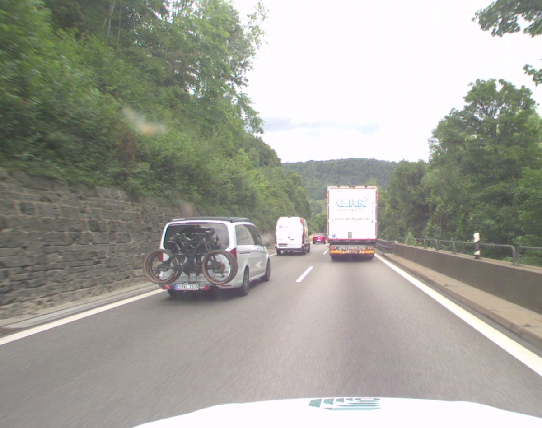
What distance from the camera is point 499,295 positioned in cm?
848

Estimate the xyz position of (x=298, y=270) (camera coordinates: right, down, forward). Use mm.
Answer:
(1255, 2267, 17731)

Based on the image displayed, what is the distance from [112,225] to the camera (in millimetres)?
13145

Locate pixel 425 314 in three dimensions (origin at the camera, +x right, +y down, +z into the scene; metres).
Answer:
(2.89, 1.83, 7.67)

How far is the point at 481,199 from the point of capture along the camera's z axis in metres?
25.2

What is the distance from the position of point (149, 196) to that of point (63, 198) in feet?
16.1

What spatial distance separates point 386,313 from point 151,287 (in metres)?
4.57

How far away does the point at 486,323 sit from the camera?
6699mm

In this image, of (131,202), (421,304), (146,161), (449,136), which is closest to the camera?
(421,304)

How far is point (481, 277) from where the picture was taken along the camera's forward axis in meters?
9.72

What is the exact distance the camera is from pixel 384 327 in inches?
266

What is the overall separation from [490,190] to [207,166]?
14665 mm

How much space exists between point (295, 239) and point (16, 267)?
1985cm

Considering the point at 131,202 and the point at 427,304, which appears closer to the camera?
the point at 427,304

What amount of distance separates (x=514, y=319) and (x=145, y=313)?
6.52 meters

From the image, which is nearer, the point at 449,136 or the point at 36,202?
the point at 36,202

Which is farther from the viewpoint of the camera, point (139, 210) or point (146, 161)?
point (146, 161)

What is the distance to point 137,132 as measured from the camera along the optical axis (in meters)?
16.0

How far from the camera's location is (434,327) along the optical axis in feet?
21.5

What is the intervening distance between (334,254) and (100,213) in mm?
14082

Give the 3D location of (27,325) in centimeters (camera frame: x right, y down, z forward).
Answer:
(-391, 184, 791)

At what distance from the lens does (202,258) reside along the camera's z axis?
9.25 m

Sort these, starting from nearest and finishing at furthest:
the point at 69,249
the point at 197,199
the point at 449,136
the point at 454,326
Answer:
the point at 454,326 → the point at 69,249 → the point at 197,199 → the point at 449,136
